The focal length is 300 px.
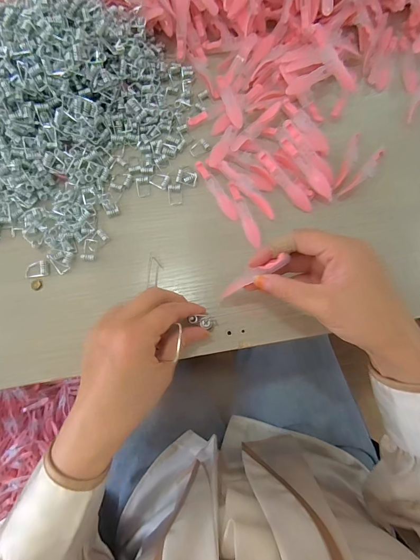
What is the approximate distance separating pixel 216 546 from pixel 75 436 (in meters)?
0.123

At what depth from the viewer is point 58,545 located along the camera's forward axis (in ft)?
0.727

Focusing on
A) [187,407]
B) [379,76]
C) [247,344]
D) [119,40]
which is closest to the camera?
[247,344]

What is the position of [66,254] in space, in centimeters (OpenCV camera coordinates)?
(-14.4, -2.6, 30.6)

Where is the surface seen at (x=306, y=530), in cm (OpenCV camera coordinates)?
(6.8, 17.6, 21.4)

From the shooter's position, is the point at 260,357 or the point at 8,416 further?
the point at 8,416

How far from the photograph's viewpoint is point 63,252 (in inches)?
12.07

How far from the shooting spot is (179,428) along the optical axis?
1.534 feet

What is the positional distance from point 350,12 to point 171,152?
0.280 meters

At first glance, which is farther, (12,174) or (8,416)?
(8,416)

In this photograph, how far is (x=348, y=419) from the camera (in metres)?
0.440

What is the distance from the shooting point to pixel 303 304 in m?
0.232

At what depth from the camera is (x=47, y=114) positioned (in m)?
0.320

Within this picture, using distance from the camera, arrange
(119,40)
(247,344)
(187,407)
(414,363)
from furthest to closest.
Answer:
(187,407)
(119,40)
(247,344)
(414,363)

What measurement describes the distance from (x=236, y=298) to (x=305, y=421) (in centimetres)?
24.7

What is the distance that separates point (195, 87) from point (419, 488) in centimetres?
46.4

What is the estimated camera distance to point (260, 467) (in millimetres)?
304

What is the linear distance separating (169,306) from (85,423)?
10.6 centimetres

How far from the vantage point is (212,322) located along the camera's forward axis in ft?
0.962

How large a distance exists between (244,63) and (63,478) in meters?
0.447

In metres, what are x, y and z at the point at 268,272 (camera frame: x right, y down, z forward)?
(0.048, -0.006, 0.250)

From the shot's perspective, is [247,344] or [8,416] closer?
[247,344]

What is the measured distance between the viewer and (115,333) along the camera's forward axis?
0.224 metres
